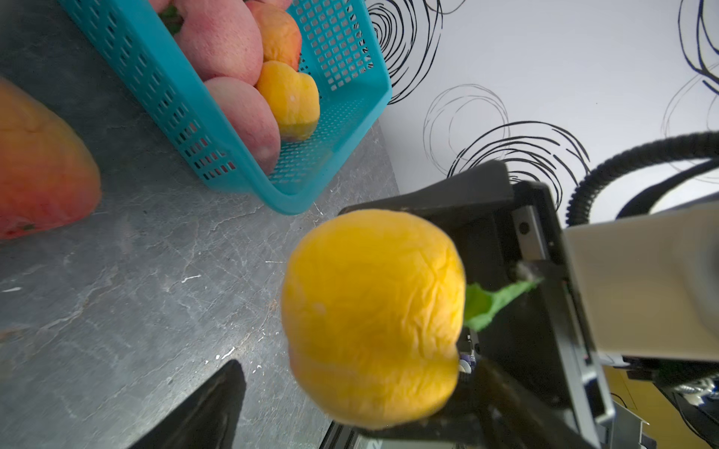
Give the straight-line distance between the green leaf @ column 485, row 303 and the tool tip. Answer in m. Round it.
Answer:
0.05
